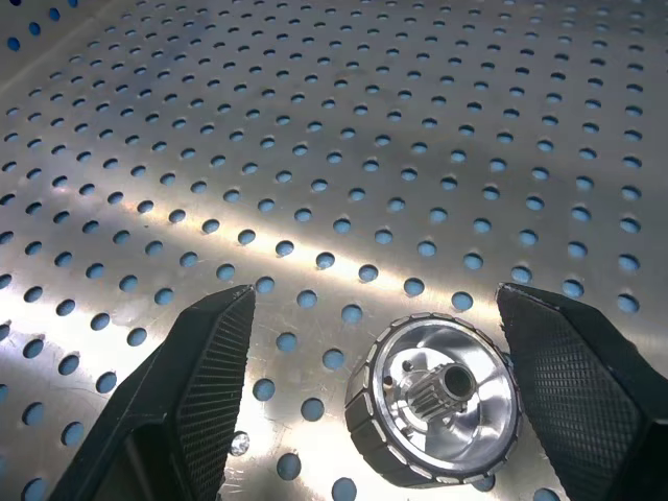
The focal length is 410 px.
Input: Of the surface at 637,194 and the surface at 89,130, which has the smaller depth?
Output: the surface at 637,194
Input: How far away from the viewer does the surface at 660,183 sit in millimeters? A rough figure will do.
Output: about 163 mm
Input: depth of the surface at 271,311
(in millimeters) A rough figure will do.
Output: about 145 mm
